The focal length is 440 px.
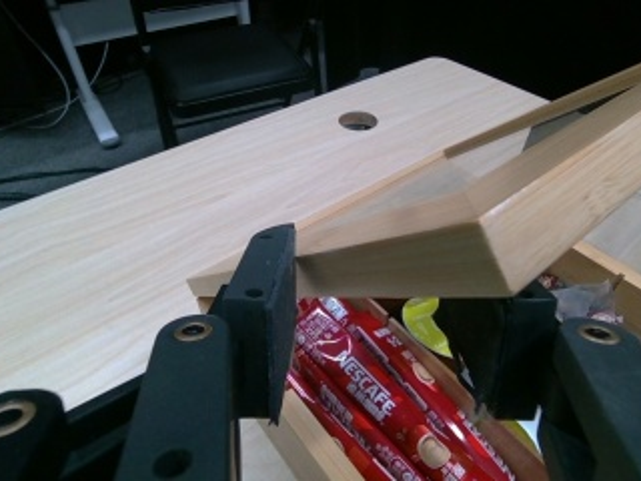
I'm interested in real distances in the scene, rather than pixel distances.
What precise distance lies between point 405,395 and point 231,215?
0.880 feet

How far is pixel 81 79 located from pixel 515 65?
1.650 m

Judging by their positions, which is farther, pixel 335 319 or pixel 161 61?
pixel 161 61

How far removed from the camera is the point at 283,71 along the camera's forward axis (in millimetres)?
1145

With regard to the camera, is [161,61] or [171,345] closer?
[171,345]

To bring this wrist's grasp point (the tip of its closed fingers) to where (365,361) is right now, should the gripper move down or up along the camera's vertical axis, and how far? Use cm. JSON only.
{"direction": "down", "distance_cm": 5.4}

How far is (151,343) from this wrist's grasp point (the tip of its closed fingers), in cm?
25.9

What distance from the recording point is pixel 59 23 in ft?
5.390

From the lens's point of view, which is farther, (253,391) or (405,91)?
(405,91)

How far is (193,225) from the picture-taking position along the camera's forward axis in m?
0.415

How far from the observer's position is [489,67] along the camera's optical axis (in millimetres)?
1376

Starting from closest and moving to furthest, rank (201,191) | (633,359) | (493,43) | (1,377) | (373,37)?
(633,359) < (1,377) < (201,191) < (493,43) < (373,37)

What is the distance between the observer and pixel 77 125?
1809 mm

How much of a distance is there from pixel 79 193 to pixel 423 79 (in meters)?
0.485

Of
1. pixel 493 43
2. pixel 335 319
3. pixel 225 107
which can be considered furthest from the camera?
pixel 493 43

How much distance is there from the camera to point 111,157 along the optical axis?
1644 mm

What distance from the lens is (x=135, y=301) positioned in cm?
34.9

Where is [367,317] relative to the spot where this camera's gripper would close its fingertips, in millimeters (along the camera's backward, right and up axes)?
(-130, 13, -36)

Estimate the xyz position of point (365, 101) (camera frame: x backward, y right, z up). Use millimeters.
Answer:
(-593, 62, 191)

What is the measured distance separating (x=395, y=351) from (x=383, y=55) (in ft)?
6.240

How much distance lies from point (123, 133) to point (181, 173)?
1477 mm

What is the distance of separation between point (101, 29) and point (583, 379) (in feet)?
7.083

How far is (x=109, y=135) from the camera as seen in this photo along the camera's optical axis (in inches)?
66.65

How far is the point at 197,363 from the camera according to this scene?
0.064 meters

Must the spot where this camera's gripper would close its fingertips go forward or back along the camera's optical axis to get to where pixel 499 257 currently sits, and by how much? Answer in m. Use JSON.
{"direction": "back", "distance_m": 0.048}

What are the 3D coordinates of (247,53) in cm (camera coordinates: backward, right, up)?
(-122.2, -20.4, 52.5)

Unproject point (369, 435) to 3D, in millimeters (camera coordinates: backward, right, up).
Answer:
(-203, 23, -92)
